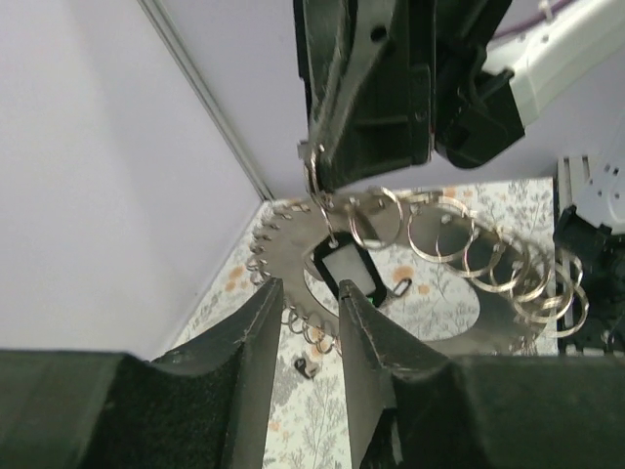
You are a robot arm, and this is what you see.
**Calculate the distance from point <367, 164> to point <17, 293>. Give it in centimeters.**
The distance from point <367, 164> to point <17, 293> is 66.4 centimeters.

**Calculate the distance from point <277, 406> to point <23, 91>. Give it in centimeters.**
The distance from point <277, 406> to point <23, 91> is 65.8 centimeters.

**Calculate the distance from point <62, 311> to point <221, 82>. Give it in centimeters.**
The distance from point <62, 311> to point <221, 82> is 59.4 centimeters.

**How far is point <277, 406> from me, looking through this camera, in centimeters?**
The depth of point <277, 406> is 61.4 centimeters.

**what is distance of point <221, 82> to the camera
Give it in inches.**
Relative to the camera, point <221, 82> sits at a depth of 35.3 inches.

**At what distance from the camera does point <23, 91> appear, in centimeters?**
Point <23, 91> appears at a camera distance of 60.9 centimeters.

